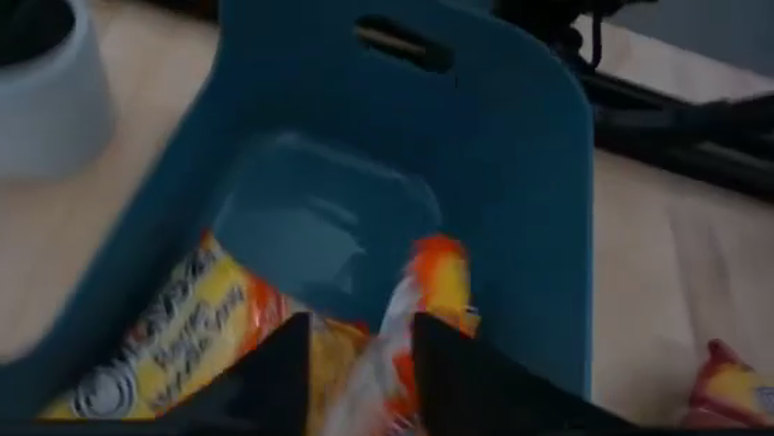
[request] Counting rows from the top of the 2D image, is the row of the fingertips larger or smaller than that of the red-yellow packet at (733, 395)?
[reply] Smaller
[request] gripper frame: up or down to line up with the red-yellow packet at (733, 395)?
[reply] Down
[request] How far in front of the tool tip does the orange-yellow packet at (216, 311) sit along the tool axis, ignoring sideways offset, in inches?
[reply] Around 3.2 in
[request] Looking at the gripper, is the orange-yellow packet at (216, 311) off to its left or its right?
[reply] Left
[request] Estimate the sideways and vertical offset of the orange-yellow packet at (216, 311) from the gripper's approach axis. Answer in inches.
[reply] Left: 2.3 in and down: 1.3 in
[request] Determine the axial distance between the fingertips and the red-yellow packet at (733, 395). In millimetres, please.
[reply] Around 119 mm
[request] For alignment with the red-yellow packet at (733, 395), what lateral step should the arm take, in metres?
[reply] Right: 0.220 m
